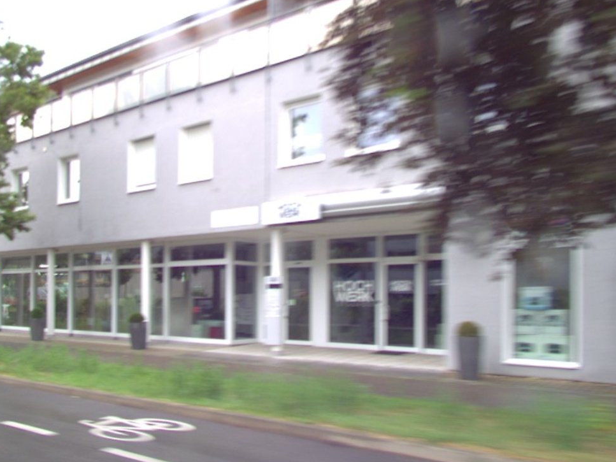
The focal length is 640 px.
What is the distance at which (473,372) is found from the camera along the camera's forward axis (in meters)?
11.3

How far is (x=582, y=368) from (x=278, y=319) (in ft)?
21.8

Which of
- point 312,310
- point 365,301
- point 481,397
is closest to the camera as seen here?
point 481,397

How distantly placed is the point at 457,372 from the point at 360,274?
6.35 m

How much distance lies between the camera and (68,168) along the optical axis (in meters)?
21.4

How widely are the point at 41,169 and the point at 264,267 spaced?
29.9 feet

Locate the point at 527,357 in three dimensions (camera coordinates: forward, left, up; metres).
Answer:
(12.03, -4.00, -2.28)

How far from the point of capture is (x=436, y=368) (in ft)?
43.5

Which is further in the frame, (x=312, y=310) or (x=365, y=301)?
(x=312, y=310)

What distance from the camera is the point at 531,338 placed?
1200 centimetres

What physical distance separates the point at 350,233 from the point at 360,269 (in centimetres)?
260

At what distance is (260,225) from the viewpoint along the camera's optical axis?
1563 centimetres

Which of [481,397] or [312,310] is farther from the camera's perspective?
[312,310]

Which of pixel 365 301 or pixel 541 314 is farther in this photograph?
pixel 365 301

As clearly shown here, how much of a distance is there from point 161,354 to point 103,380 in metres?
6.98

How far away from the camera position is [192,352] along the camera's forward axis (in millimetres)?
17329

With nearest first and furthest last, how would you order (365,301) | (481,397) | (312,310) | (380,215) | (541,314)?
(481,397) → (541,314) → (380,215) → (365,301) → (312,310)

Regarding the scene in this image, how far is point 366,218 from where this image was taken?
13.9m

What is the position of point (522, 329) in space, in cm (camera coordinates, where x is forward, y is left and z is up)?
(1209, -391, -177)

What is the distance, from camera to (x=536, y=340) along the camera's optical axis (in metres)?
12.0

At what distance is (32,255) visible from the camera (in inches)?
876

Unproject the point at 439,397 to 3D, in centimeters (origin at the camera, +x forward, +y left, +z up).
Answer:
(987, -200, -250)

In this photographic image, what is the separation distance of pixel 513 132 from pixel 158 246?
14.5m
